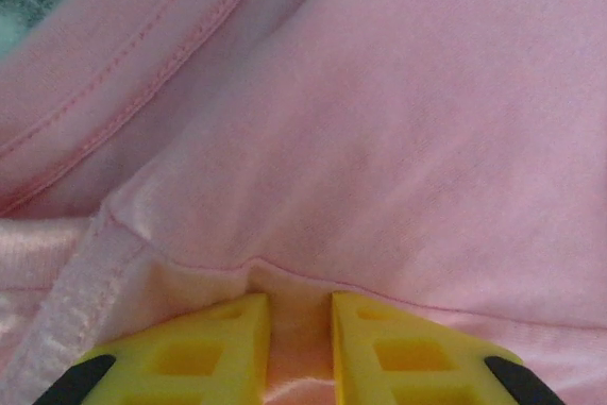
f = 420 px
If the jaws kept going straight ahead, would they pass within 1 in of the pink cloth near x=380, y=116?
No
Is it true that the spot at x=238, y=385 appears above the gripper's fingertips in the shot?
No
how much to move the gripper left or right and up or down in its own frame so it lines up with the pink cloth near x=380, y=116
Right by 0.017 m, then up by 0.043 m
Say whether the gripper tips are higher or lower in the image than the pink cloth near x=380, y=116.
Lower
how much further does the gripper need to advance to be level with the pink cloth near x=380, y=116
0.013 m
